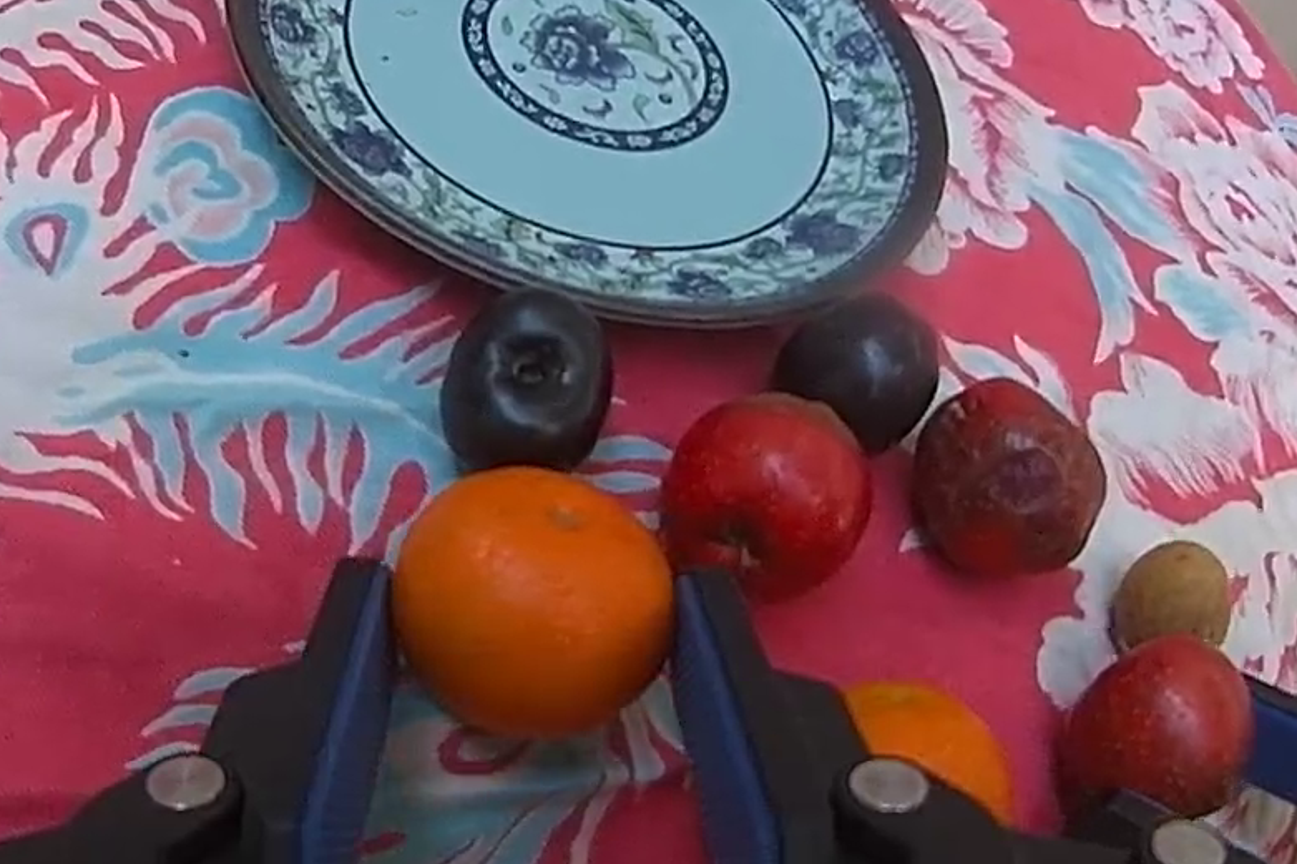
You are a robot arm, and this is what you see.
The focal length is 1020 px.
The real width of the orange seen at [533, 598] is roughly 3.2 cm.
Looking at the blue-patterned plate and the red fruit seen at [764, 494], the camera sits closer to the red fruit.
